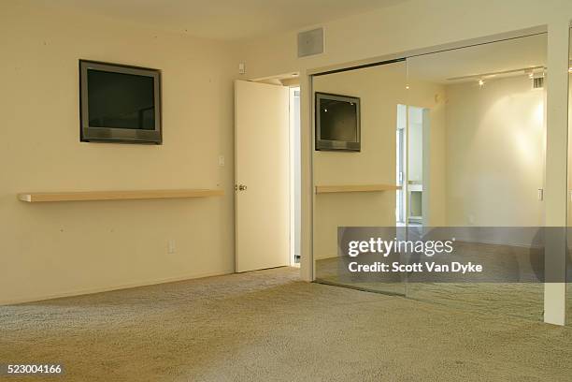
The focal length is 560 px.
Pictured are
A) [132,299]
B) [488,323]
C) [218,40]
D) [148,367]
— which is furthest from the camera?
[218,40]

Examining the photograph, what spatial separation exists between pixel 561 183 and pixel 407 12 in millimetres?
1823

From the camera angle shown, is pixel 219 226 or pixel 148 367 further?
pixel 219 226

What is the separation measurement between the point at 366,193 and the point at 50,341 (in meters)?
2.83

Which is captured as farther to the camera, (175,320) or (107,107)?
(107,107)

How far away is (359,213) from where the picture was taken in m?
5.16

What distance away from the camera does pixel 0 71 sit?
14.8ft

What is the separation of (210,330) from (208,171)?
2409 mm

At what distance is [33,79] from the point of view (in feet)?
15.4

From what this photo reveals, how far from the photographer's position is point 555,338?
11.7 feet

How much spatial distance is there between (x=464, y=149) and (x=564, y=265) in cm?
116

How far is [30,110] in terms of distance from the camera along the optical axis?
4.68m

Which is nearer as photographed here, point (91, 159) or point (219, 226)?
point (91, 159)

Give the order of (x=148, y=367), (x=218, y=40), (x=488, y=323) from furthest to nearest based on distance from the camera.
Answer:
1. (x=218, y=40)
2. (x=488, y=323)
3. (x=148, y=367)

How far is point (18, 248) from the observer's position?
4.63 meters

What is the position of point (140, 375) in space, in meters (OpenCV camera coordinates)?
(-0.76, 0.97, 2.97)

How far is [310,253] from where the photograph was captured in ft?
18.2

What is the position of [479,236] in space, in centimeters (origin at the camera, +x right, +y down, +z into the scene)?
(150, 35, 438)

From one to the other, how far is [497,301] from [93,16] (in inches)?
162

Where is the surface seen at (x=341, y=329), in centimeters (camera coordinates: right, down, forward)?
(38, 93, 381)

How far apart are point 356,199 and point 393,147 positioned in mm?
605

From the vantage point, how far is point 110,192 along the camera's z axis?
4875 mm

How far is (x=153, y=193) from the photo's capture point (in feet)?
16.9
